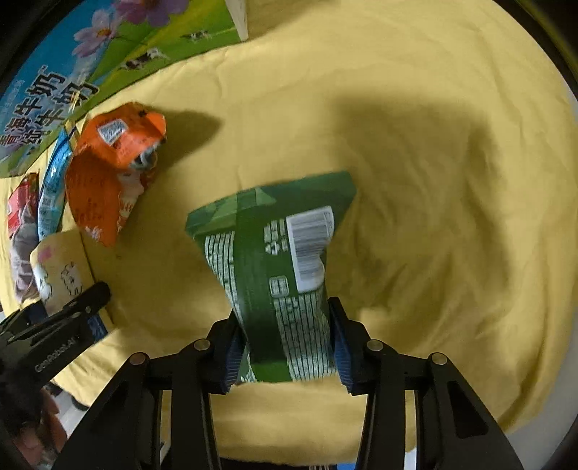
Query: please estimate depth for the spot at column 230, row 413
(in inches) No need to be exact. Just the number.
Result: 5
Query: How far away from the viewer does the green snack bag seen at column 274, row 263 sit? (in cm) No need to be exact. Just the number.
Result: 8
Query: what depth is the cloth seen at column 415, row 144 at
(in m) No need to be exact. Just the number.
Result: 0.10
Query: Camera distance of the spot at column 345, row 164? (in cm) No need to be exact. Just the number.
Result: 10
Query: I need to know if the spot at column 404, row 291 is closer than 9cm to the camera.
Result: Nope.
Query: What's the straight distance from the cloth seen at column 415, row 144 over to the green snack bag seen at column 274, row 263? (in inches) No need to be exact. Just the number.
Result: 4
